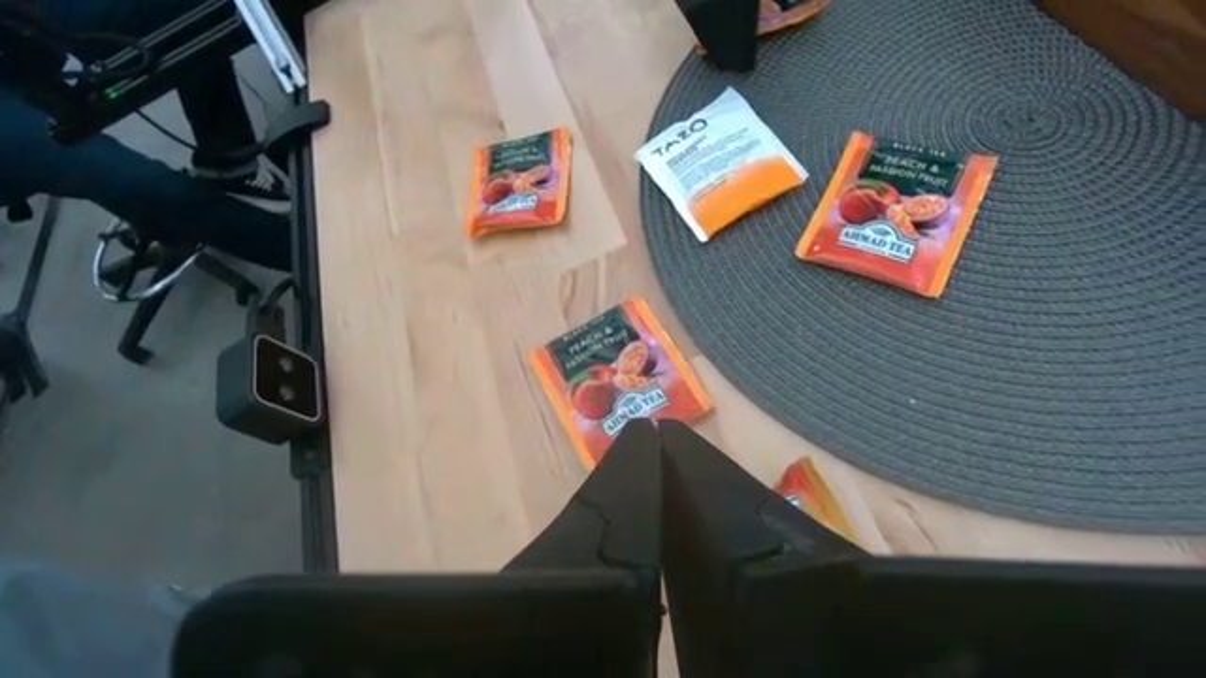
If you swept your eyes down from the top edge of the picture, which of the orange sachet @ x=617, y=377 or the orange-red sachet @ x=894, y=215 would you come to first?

the orange-red sachet

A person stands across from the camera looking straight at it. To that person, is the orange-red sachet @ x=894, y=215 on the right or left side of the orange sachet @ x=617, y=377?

left

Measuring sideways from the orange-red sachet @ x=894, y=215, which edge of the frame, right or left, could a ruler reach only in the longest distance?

left

